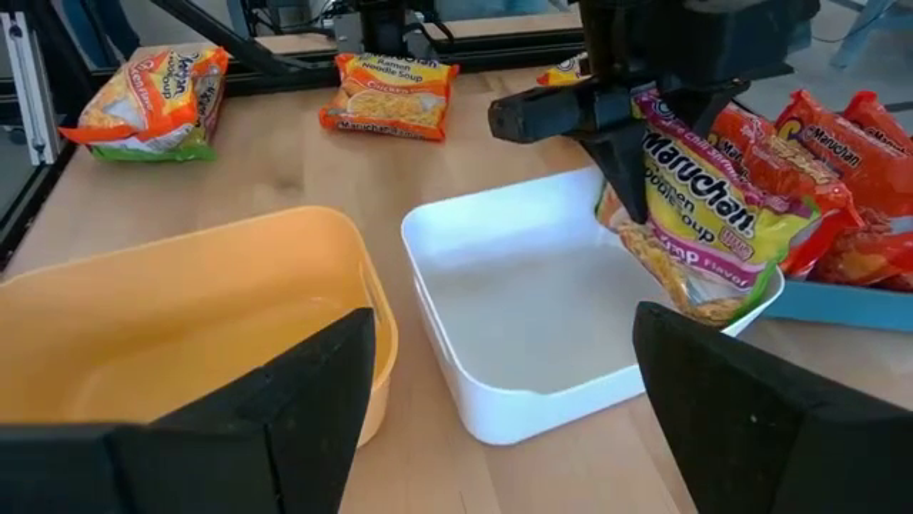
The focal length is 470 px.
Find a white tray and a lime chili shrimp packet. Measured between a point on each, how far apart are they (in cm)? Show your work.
White tray: pixel (534, 284), depth ≈ 35.8 cm
Lime chili shrimp packet: pixel (711, 242), depth ≈ 25.9 cm
Difference across the image ≈ 8.8 cm
Depth difference = 35.8 − 25.9 = 9.9 cm
Straight-line distance = √(difference across the image² + depth difference²) = √(8.8² + 9.9²) = 13.2 cm
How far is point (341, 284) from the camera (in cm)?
33.7
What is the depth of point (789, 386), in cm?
6.9
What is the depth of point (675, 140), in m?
0.274
